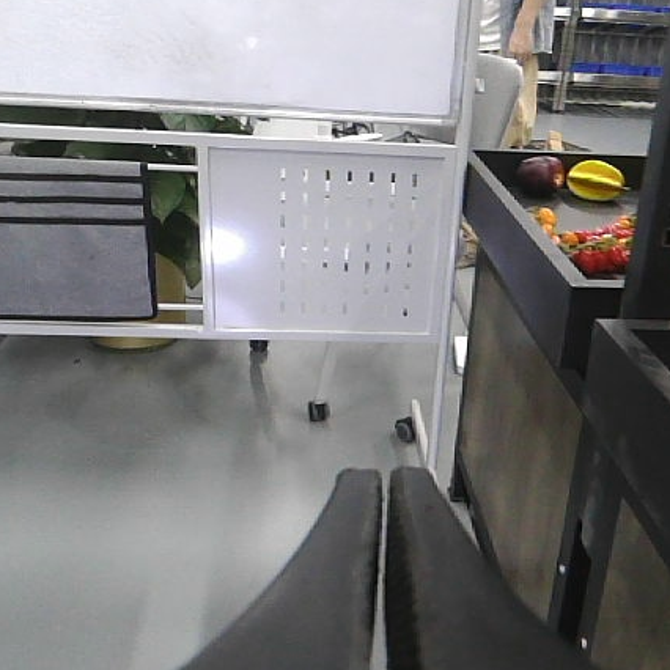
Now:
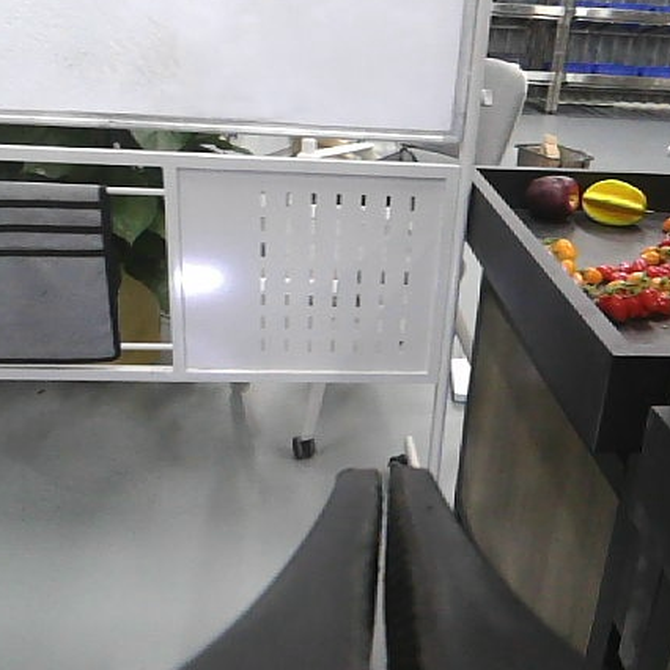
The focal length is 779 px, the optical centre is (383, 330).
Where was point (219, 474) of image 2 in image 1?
[240, 433]
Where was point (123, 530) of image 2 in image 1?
[155, 479]
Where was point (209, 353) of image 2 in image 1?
[236, 313]
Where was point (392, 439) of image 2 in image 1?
[398, 404]
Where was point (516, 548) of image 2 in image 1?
[504, 479]
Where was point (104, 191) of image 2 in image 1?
[145, 167]
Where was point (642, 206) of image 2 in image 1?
[619, 184]
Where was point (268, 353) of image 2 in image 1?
[286, 314]
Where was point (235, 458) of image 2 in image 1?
[254, 420]
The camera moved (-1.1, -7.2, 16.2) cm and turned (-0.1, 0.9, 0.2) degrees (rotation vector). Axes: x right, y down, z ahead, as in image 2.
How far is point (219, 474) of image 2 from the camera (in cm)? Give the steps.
Match in image 1: (240, 433)
Lens distortion: small
With the camera's turn undone = (240, 433) rotated by (0.1, -0.9, -0.2) degrees = (228, 432)
Disparity in y = 432 − 474 = -42 px
Pixels from centre = 432 − 330 = 102 px
Depth = (focal length × move down − pixels from centre × move ahead) / disparity = (779 × (-7.2) − 102 × 16.2) / (-42) = (-5608.8 − 1652.4) / (-42) = -7261.2 / (-42) = 172.9 cm
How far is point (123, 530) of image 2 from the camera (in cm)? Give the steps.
Match in image 1: (155, 479)
Lens distortion: small
With the camera's turn undone = (155, 479) rotated by (0.1, -0.9, -0.2) degrees = (142, 479)
Disparity in y = 479 − 530 = -51 px
Pixels from centre = 479 − 330 = 149 px
Depth = (focal length × move down − pixels from centre × move ahead) / disparity = (779 × (-7.2) − 149 × 16.2) / (-51) = (-5608.8 − 2413.8) / (-51) = -8022.6 / (-51) = 157.3 cm
